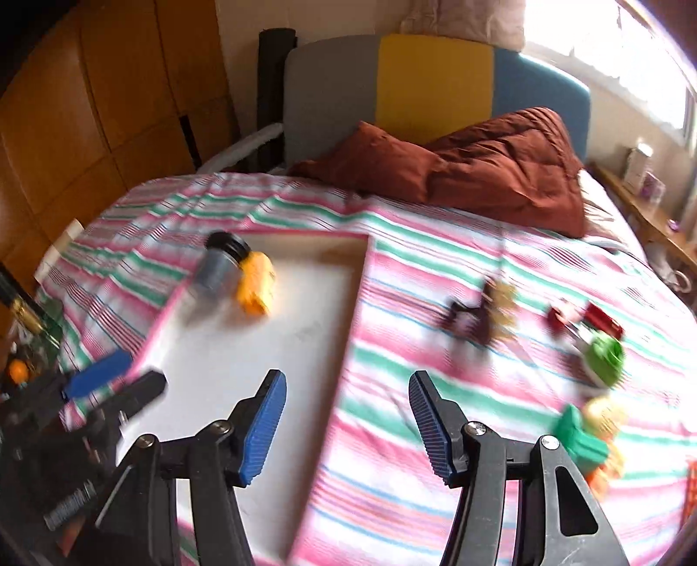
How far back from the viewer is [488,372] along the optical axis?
0.208 m

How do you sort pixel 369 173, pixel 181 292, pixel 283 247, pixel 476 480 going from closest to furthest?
pixel 476 480 → pixel 181 292 → pixel 283 247 → pixel 369 173

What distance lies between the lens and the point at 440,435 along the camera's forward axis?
78 millimetres

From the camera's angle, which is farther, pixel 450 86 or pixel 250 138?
pixel 250 138

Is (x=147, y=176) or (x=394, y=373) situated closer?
(x=394, y=373)

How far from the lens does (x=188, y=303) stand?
0.845ft

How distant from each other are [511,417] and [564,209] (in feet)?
1.165

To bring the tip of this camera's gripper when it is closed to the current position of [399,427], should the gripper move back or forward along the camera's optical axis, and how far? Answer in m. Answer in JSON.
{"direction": "forward", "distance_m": 0.054}

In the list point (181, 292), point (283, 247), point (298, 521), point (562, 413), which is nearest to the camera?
point (298, 521)

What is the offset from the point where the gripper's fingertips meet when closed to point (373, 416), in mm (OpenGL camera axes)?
(19, -48, -59)

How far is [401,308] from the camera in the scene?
0.254 metres

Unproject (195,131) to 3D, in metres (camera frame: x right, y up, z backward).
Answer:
(-0.728, 0.836, -0.940)

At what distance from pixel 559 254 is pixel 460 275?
0.605ft

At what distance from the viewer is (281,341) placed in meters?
0.231

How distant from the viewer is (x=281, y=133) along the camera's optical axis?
2.895 ft

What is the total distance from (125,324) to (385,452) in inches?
13.51

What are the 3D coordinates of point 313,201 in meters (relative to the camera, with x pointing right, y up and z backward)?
(-0.050, 0.157, -0.385)

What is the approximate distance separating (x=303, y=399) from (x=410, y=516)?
4.76 inches

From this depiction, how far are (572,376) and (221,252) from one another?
0.386 m

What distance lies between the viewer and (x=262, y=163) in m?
1.016

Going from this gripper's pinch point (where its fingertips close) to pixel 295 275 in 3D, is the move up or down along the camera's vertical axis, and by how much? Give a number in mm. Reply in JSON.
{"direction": "up", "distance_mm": 67}

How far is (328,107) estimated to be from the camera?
0.769 metres

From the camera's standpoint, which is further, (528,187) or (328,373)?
(528,187)

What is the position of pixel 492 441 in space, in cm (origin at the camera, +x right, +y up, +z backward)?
(4.5, -4.3, -6.7)

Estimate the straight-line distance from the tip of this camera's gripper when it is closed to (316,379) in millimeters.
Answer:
84

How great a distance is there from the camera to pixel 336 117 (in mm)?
787

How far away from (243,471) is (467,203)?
15.65 inches
